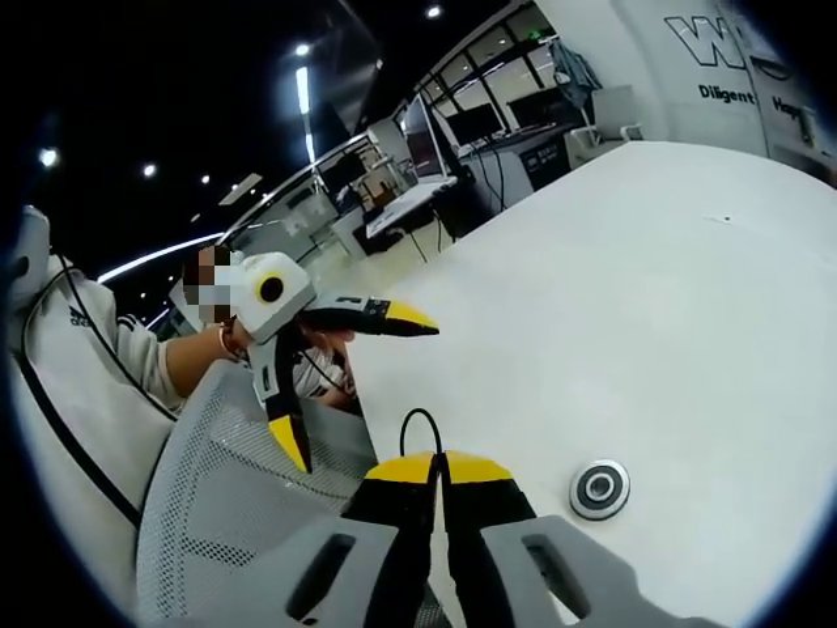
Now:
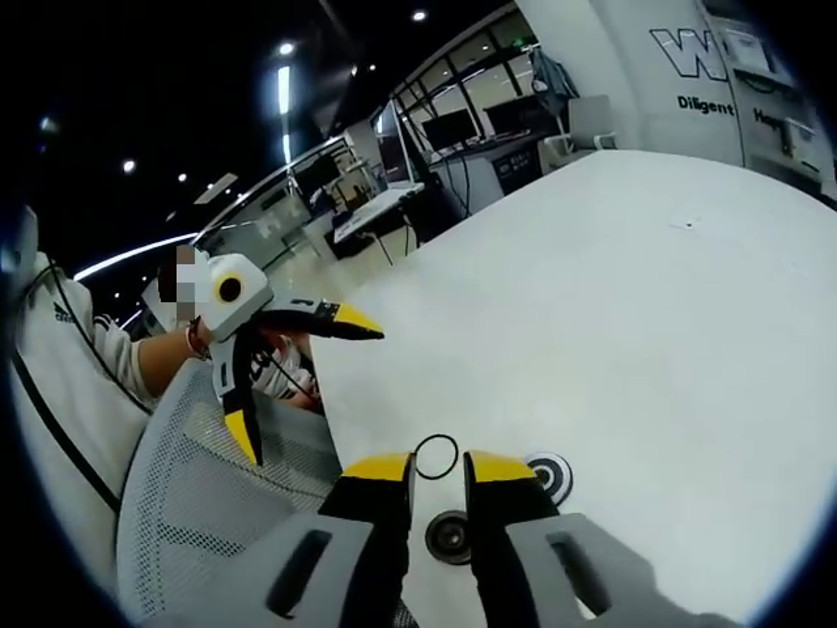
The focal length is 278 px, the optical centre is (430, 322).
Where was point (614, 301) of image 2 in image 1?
[660, 297]
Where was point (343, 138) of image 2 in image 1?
[366, 135]
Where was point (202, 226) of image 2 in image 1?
[227, 227]
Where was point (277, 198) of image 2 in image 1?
[303, 196]
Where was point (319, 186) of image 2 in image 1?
[346, 183]
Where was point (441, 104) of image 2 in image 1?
[463, 98]
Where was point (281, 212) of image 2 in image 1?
[308, 210]
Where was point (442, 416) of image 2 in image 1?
[491, 418]
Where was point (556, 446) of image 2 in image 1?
[611, 451]
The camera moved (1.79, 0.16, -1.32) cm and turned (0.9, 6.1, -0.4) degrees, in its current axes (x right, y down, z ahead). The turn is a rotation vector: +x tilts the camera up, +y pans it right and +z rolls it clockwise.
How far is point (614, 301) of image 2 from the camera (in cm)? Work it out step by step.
Match in image 1: (660, 297)
Lens distortion: too large to triangulate
Depth ≈ 25.8 cm
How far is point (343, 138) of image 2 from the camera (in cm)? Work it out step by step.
Match in image 1: (366, 135)
Lens distortion: too large to triangulate
Depth ≈ 429.7 cm
